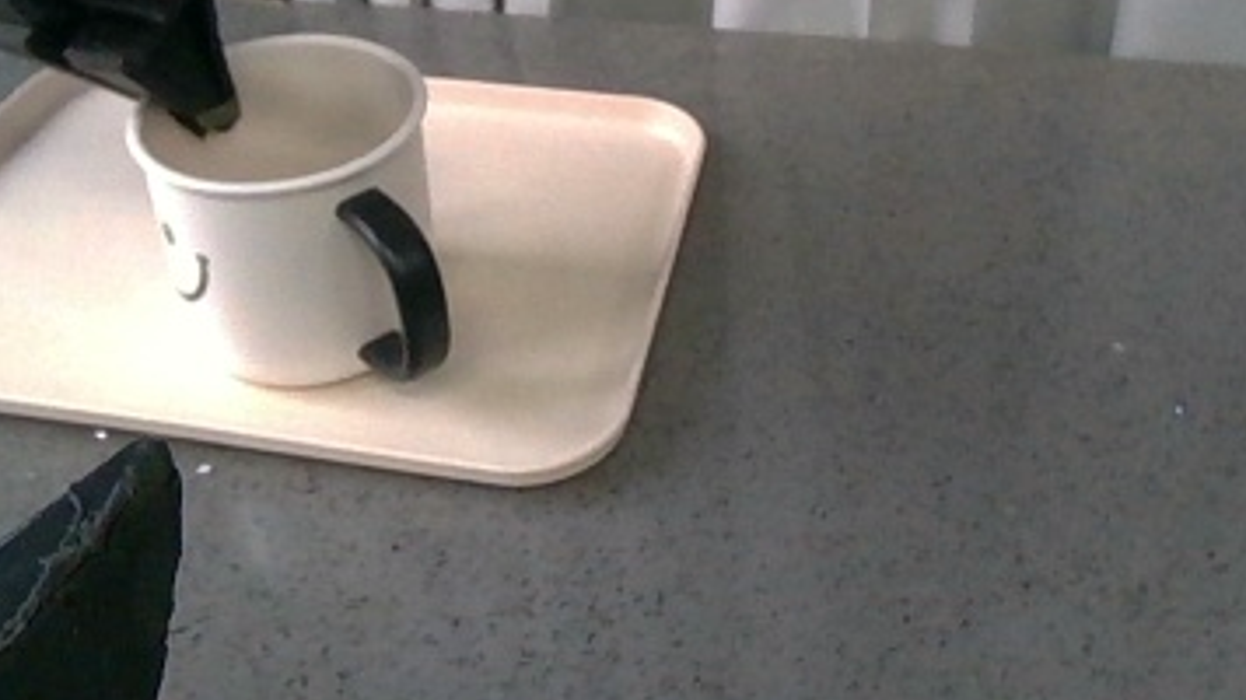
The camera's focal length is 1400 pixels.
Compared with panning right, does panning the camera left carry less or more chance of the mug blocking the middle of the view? more
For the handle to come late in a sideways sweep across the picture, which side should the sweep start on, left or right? right
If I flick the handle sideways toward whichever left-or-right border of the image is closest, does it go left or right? left
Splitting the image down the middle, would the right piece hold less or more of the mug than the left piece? less
